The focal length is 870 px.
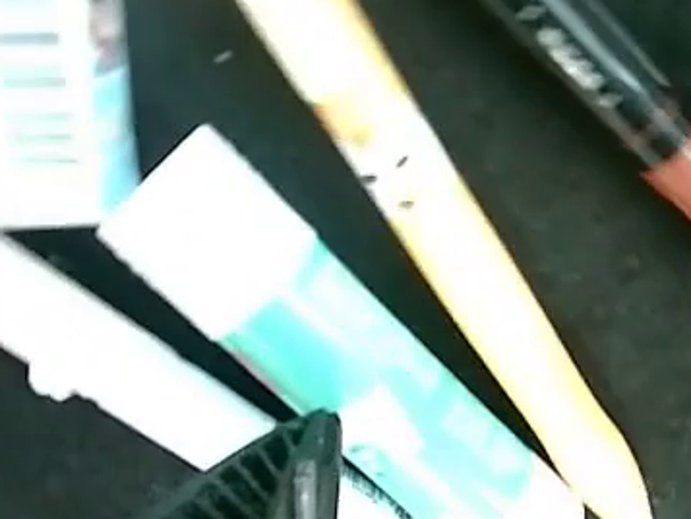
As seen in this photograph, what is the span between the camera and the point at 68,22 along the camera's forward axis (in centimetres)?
11.0

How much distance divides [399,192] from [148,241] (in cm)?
3.4

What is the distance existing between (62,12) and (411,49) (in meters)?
0.044

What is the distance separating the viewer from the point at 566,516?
133 millimetres

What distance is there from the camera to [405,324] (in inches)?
5.30

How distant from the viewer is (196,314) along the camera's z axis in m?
0.122

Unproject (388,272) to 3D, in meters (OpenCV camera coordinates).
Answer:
(0.006, 0.002, 0.131)

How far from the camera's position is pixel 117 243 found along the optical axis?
0.390 feet

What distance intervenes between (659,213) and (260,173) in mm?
58

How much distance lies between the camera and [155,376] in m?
0.130

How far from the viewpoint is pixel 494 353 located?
124 mm

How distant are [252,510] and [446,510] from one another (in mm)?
37

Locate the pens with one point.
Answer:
(395, 159)

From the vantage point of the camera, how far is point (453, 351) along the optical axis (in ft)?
0.447

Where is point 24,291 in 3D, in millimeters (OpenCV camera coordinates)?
(-45, 5, 126)
